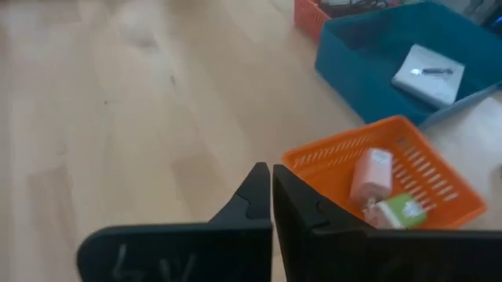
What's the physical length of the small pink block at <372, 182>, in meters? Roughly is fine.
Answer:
~0.05 meters
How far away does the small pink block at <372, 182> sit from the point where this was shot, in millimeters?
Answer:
~238 millimeters
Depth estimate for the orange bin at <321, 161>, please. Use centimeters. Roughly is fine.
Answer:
~26 centimeters
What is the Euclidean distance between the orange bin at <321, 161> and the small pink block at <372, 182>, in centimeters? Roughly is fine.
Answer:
~5 centimeters
